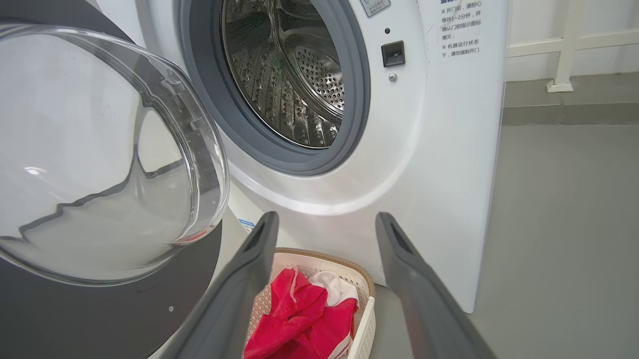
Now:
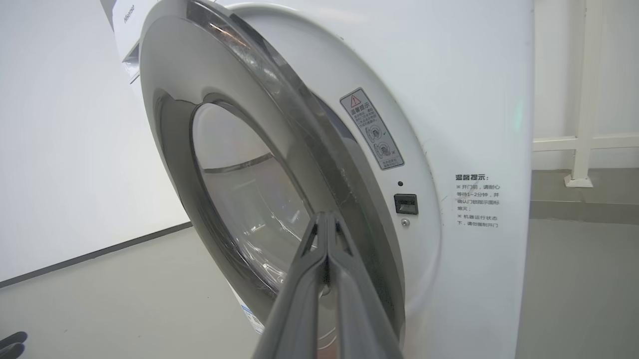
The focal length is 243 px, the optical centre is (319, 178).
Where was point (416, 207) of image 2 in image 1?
[403, 56]
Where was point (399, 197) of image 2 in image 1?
[386, 47]
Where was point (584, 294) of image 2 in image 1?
[554, 183]
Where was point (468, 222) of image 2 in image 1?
[452, 52]
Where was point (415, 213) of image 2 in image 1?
[402, 63]
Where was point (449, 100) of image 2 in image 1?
out of view
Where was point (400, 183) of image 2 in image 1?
[387, 30]
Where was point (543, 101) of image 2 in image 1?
[533, 1]
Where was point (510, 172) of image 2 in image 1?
out of view
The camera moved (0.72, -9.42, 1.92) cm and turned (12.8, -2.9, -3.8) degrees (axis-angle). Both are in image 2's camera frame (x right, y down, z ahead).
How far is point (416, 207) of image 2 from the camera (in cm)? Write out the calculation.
In image 1: (403, 56)
Lens distortion: small
Without the rotation = (403, 56) rotated by (-12.8, 2.9, 3.8) degrees = (416, 122)
Shift in y = 122 - 207 = -85 px
Pixels from centre = 122 - 178 = -56 px
Depth = (focal length * move down - pixels from centre * move ahead) / shift = (243 * (-9.42) - (-56) * 1.92) / (-85) = (-2289.06 - (-107.52)) / (-85) = -2181.54 / (-85) = 25.7 cm
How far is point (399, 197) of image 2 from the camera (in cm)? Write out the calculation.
In image 1: (386, 47)
Lens distortion: small
Without the rotation = (386, 47) rotated by (-12.8, 2.9, 3.8) degrees = (399, 114)
Shift in y = 114 - 197 = -83 px
Pixels from centre = 114 - 178 = -64 px
Depth = (focal length * move down - pixels from centre * move ahead) / shift = (243 * (-9.42) - (-64) * 1.92) / (-83) = (-2289.06 - (-122.88)) / (-83) = -2166.18 / (-83) = 26.1 cm
